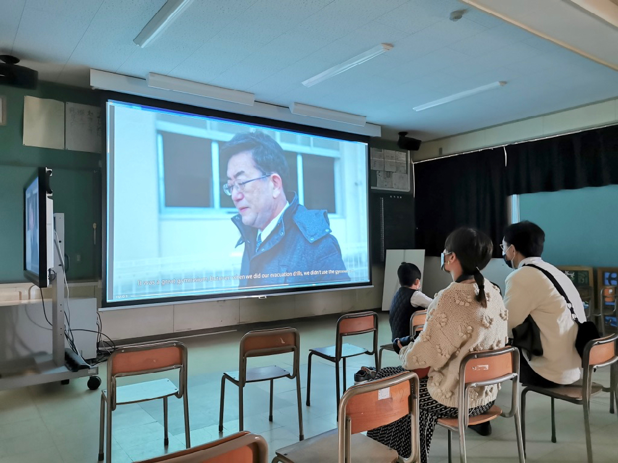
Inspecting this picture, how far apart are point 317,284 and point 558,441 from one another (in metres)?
3.52

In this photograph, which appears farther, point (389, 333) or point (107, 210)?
point (389, 333)

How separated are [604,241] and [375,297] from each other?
10.9 ft

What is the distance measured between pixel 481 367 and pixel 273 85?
390 cm

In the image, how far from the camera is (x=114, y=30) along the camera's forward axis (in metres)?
3.51

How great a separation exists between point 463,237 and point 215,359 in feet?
10.5

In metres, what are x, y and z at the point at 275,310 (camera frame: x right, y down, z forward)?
(-0.47, 1.11, 6.08)

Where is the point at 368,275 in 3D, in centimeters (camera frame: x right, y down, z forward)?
(89, 66, 643)

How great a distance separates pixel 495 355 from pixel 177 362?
1.54 m

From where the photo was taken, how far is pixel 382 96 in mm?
5258

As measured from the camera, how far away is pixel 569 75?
178 inches

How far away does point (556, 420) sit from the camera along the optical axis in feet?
9.34

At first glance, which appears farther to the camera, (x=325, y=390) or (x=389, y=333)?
(x=389, y=333)

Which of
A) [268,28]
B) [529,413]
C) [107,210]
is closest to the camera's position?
[529,413]

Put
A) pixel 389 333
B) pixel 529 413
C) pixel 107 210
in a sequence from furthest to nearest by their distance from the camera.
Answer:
1. pixel 389 333
2. pixel 107 210
3. pixel 529 413

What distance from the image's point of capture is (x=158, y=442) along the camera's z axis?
102 inches

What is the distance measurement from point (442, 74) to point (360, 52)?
3.48ft

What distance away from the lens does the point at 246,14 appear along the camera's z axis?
3.29 meters

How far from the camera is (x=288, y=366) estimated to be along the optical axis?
13.6 ft

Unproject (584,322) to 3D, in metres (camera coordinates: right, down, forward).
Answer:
(1.52, 0.50, 2.38)

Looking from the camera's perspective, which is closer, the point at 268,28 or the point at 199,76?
the point at 268,28

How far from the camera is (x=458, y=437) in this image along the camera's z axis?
258cm

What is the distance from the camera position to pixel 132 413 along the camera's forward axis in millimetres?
3055
